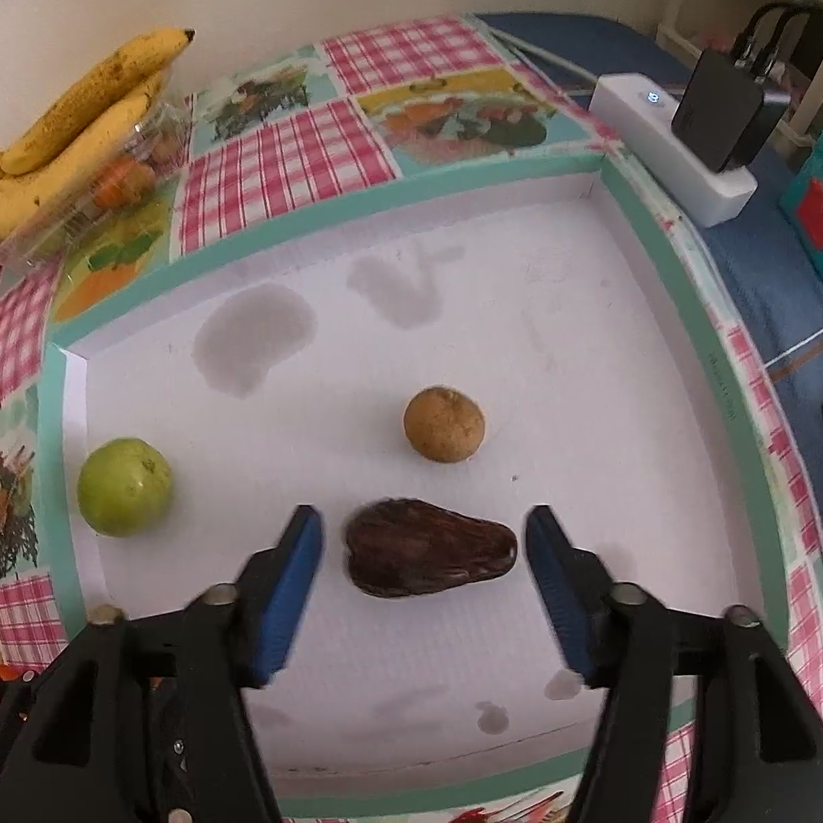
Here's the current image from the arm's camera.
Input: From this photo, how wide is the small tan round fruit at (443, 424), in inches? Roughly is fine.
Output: 1in
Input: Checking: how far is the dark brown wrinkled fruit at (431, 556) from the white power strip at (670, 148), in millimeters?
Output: 236mm
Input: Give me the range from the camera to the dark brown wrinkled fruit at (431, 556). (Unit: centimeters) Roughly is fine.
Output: 11cm
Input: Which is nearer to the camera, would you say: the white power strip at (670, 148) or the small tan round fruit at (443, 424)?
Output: the small tan round fruit
